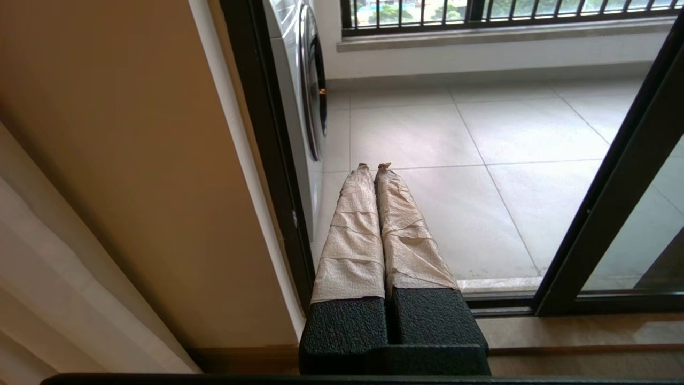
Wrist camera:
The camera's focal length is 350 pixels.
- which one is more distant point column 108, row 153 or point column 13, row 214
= point column 108, row 153
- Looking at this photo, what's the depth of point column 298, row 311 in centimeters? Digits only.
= 75.4
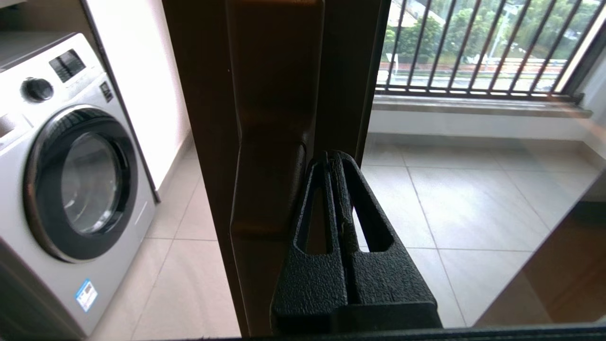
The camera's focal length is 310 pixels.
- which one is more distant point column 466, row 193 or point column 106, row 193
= point column 466, row 193
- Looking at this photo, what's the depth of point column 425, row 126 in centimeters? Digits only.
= 193.3
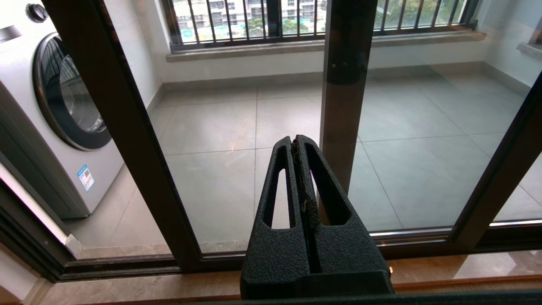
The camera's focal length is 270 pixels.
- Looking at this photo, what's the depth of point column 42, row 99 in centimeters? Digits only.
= 92.3
